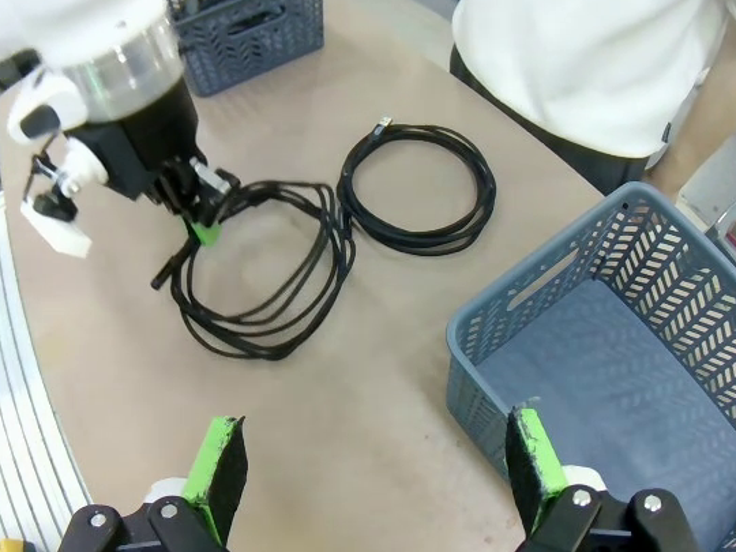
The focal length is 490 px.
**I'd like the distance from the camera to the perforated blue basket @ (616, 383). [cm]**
Roughly 39.1 cm.

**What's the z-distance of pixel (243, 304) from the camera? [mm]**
Approximately 449 mm.

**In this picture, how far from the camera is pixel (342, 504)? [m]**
It's about 0.356 m away.

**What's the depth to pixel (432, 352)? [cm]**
Roughly 42.0 cm.

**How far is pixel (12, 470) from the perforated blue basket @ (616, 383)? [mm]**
The distance is about 716 mm.

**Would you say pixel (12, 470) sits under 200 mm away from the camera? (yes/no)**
No

